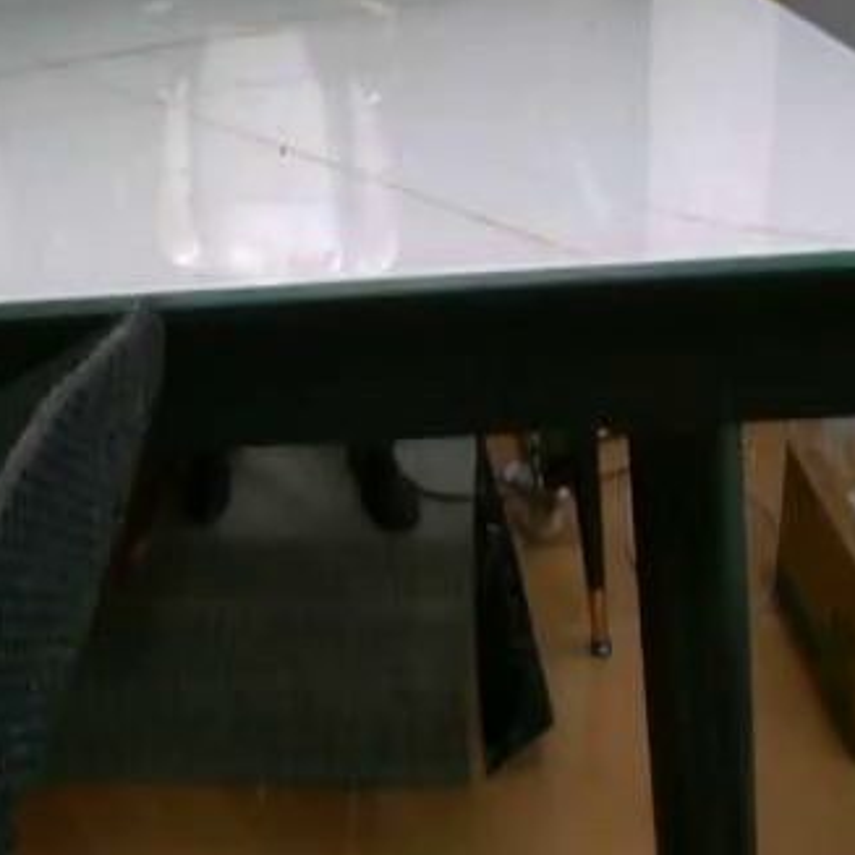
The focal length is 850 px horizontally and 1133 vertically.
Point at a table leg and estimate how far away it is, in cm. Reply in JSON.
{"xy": [686, 477], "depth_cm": 32.1}
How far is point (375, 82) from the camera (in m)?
0.39
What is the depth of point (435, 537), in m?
1.25
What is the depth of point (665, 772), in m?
0.37
